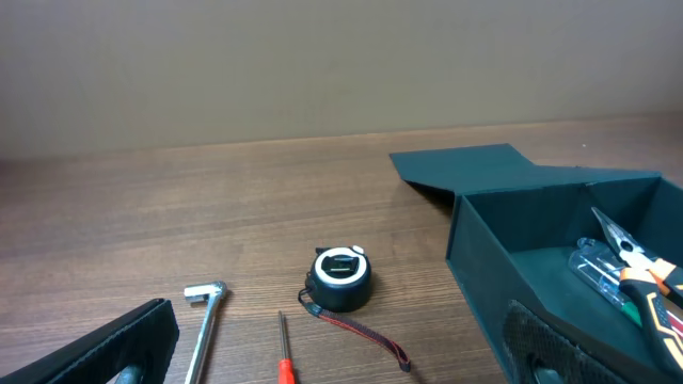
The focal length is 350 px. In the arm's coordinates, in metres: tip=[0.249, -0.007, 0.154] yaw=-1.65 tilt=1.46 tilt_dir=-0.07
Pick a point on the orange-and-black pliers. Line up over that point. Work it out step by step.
Orange-and-black pliers: pixel (651, 277)
Where the gripper would land: below the image
Offset right in the image ≈ 0.228 m
Offset up in the image ≈ 0.122 m
Image right, in the arm's axes = (cos(yaw), sin(yaw)) = (cos(-1.65), sin(-1.65)) = (-0.079, -0.997)
Image up, in the arm's axes = (-sin(yaw), cos(yaw)) = (0.997, -0.079)
Move = offset right × image right + offset up × image up = 0.228 × (-0.079, -0.997) + 0.122 × (0.997, -0.079) = (0.104, -0.237) m
New position = tip + move = (0.249, -0.007) + (0.104, -0.237) = (0.353, -0.244) m
Distance to move = √(0.104² + (-0.237)²) = 0.259 m
Lined up to begin with (within 0.02 m)? 0.259 ≥ 0.02, so no
